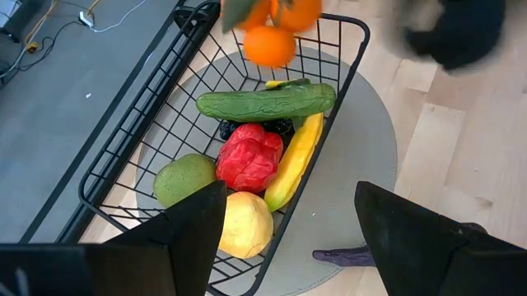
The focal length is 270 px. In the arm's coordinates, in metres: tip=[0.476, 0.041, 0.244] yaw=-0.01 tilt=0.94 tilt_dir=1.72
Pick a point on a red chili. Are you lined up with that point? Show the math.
Red chili: at (249, 156)
Going straight down, the gripper lands at: (321, 276)
Offset right in the image ≈ -0.058 m
Offset up in the image ≈ 0.106 m
Image right, in the arm's axes = (cos(yaw), sin(yaw)) = (cos(-0.01), sin(-0.01)) = (1.000, -0.010)
Image up, in the arm's axes = (-sin(yaw), cos(yaw)) = (0.010, 1.000)
Move = offset right * image right + offset up * image up = -0.058 * (1.000, -0.010) + 0.106 * (0.010, 1.000) = (-0.057, 0.107) m
New position = tip + move = (0.476, 0.041) + (-0.057, 0.107) = (0.419, 0.148) m
Distance to move = sqrt((-0.057)^2 + 0.107^2) = 0.121 m
Lined up (within 0.02 m)? 0.121 >= 0.02, so no
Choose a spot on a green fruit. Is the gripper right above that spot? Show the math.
Green fruit: at (187, 173)
Going straight down, the gripper lands at: (321, 276)
Offset right in the image ≈ -0.140 m
Offset up in the image ≈ 0.105 m
Image right, in the arm's axes = (cos(yaw), sin(yaw)) = (cos(-0.01), sin(-0.01)) = (1.000, -0.010)
Image up, in the arm's axes = (-sin(yaw), cos(yaw)) = (0.010, 1.000)
Move = offset right * image right + offset up * image up = -0.140 * (1.000, -0.010) + 0.105 * (0.010, 1.000) = (-0.139, 0.106) m
New position = tip + move = (0.476, 0.041) + (-0.139, 0.106) = (0.337, 0.147) m
Distance to move = sqrt((-0.139)^2 + 0.106^2) = 0.175 m
Lined up (within 0.02 m)? 0.175 >= 0.02, so no
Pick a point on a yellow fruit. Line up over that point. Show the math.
Yellow fruit: at (248, 224)
Going straight down, the gripper lands at: (321, 276)
Offset right in the image ≈ -0.063 m
Offset up in the image ≈ 0.038 m
Image right, in the arm's axes = (cos(yaw), sin(yaw)) = (cos(-0.01), sin(-0.01)) = (1.000, -0.010)
Image up, in the arm's axes = (-sin(yaw), cos(yaw)) = (0.010, 1.000)
Move = offset right * image right + offset up * image up = -0.063 * (1.000, -0.010) + 0.038 * (0.010, 1.000) = (-0.063, 0.039) m
New position = tip + move = (0.476, 0.041) + (-0.063, 0.039) = (0.413, 0.080) m
Distance to move = sqrt((-0.063)^2 + 0.039^2) = 0.074 m
Lined up before the move (within 0.02 m)? 0.074 >= 0.02, so no
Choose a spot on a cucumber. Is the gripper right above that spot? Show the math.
Cucumber: at (305, 99)
Going straight down, the gripper lands at: (321, 276)
Offset right in the image ≈ 0.008 m (measured in the arm's xy plane; from this camera angle, the point appears left of the landing spot)
Offset up in the image ≈ 0.142 m
Image right, in the arm's axes = (cos(yaw), sin(yaw)) = (cos(-0.01), sin(-0.01)) = (1.000, -0.010)
Image up, in the arm's axes = (-sin(yaw), cos(yaw)) = (0.010, 1.000)
Move = offset right * image right + offset up * image up = 0.008 * (1.000, -0.010) + 0.142 * (0.010, 1.000) = (0.009, 0.142) m
New position = tip + move = (0.476, 0.041) + (0.009, 0.142) = (0.485, 0.183) m
Distance to move = sqrt(0.009^2 + 0.142^2) = 0.142 m
Lined up (within 0.02 m)? 0.142 >= 0.02, so no
